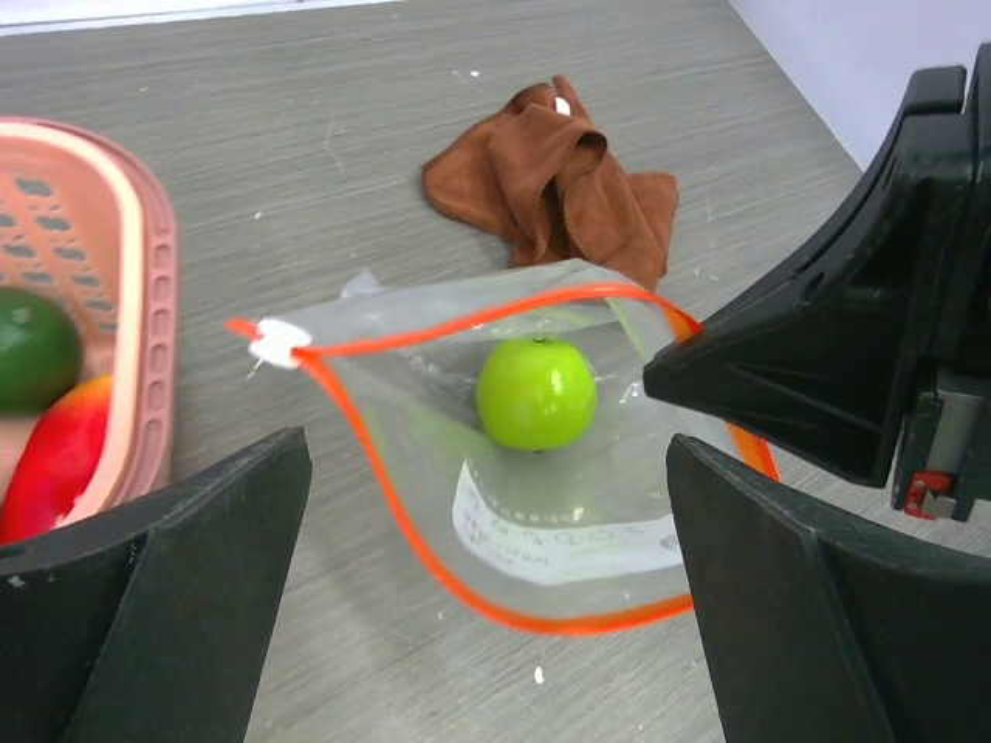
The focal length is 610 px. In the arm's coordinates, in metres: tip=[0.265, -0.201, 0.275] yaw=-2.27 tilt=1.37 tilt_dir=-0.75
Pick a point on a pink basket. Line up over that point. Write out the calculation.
Pink basket: at (87, 220)
Where the gripper would land: (381, 590)
Offset right in the image ≈ -0.164 m
Offset up in the image ≈ 0.138 m
Image right, in the arm's axes = (cos(yaw), sin(yaw)) = (cos(-2.27), sin(-2.27)) = (-0.644, -0.765)
Image up, in the arm's axes = (-sin(yaw), cos(yaw)) = (0.765, -0.644)
Move = offset right × image right + offset up × image up = -0.164 × (-0.644, -0.765) + 0.138 × (0.765, -0.644) = (0.211, 0.037) m
Target = tip + move = (0.265, -0.201) + (0.211, 0.037) = (0.476, -0.164) m
Distance to move = √(0.211² + 0.037²) = 0.214 m
Lined up before the move (within 0.02 m)? 0.214 ≥ 0.02, so no
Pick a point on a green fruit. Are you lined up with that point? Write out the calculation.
Green fruit: at (534, 393)
Where the gripper would land: (381, 590)
Offset right in the image ≈ 0.077 m
Offset up in the image ≈ 0.110 m
Image right, in the arm's axes = (cos(yaw), sin(yaw)) = (cos(-2.27), sin(-2.27)) = (-0.644, -0.765)
Image up, in the arm's axes = (-sin(yaw), cos(yaw)) = (0.765, -0.644)
Move = offset right × image right + offset up × image up = 0.077 × (-0.644, -0.765) + 0.110 × (0.765, -0.644) = (0.035, -0.130) m
Target = tip + move = (0.265, -0.201) + (0.035, -0.130) = (0.300, -0.331) m
Distance to move = √(0.035² + (-0.130)²) = 0.135 m
Lined up (within 0.02 m)? 0.135 ≥ 0.02, so no
